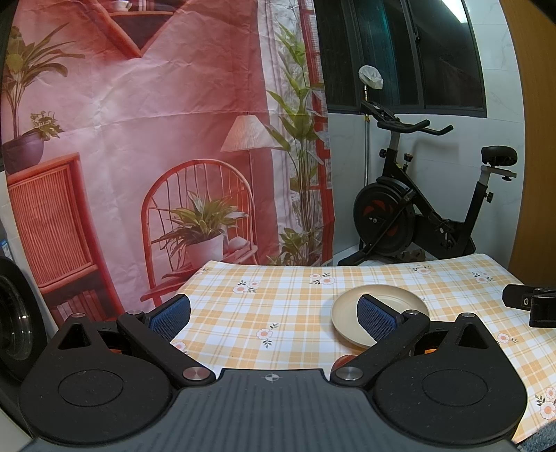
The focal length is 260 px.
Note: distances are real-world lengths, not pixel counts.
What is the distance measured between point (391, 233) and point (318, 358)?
4.275ft

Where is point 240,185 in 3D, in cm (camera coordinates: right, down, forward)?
(-10.6, -16.6, 85.9)

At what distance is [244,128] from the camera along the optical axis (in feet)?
2.677

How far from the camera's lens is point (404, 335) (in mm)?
76

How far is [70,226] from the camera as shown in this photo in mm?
495

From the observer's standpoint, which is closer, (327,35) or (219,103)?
(219,103)

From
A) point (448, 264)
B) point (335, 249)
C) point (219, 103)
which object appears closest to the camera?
point (448, 264)

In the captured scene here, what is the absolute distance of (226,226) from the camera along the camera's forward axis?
850mm

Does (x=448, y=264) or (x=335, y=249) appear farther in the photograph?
(x=335, y=249)

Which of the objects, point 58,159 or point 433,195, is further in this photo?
point 433,195

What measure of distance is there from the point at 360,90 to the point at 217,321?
1.912 metres

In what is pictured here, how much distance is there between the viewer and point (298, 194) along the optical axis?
1080mm

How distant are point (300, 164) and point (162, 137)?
59.3cm

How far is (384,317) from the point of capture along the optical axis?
0.105m

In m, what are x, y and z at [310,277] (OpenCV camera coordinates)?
(0.099, 0.107, 0.652)

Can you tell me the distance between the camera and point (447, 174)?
1.307 m

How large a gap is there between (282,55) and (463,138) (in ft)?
3.696

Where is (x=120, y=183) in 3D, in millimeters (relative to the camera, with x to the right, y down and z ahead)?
(-387, -134, 577)

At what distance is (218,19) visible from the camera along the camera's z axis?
628 millimetres

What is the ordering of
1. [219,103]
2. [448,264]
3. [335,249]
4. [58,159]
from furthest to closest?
[335,249] > [219,103] > [448,264] > [58,159]

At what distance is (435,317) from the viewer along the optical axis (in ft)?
1.410

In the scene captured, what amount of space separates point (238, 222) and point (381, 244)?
108.6 centimetres

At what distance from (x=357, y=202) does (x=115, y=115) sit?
1.503 meters
